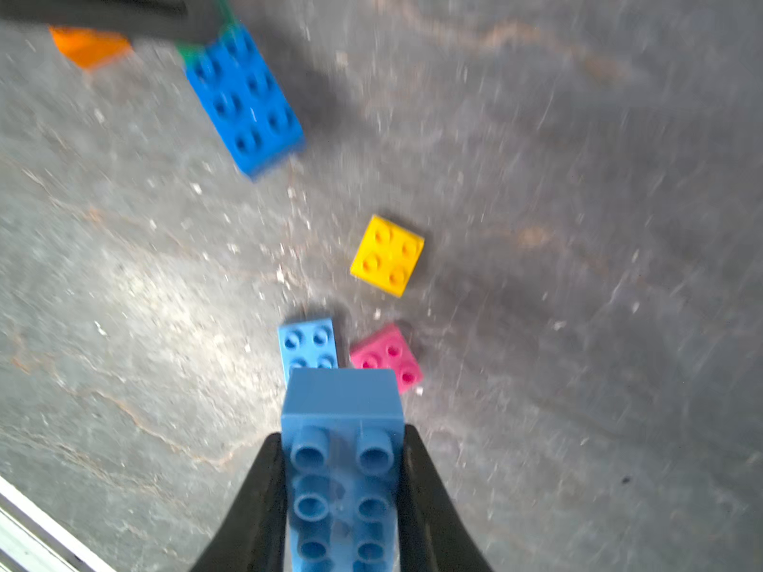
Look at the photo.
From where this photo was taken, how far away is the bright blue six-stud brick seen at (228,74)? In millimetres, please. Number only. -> 135
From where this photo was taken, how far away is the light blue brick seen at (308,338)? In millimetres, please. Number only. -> 184
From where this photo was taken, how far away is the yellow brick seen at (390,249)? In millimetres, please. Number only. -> 179
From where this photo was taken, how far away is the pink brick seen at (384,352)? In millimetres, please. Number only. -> 182
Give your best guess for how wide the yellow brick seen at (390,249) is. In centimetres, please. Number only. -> 3.2
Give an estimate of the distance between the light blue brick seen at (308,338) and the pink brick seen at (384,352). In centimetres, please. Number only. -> 4.4
